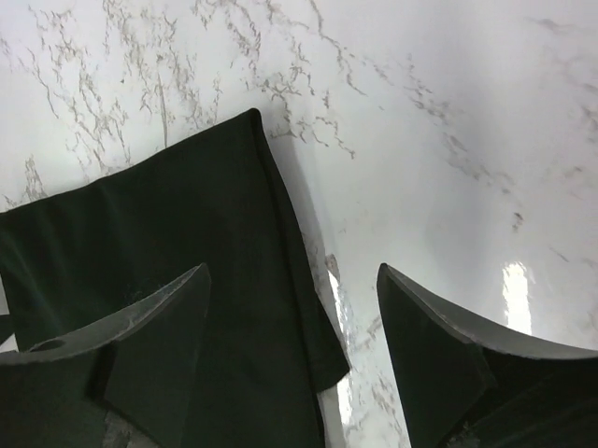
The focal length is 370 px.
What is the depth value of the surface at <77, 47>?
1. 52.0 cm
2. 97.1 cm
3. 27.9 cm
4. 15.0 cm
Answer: 3. 27.9 cm
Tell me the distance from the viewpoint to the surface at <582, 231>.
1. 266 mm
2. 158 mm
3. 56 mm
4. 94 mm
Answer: 2. 158 mm
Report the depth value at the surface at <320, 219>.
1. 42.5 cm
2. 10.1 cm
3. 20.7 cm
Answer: 3. 20.7 cm
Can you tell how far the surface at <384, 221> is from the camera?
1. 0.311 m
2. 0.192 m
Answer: 2. 0.192 m
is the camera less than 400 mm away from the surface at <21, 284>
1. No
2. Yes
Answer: 2. Yes
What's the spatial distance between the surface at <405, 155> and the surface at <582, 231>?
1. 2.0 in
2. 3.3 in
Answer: 2. 3.3 in
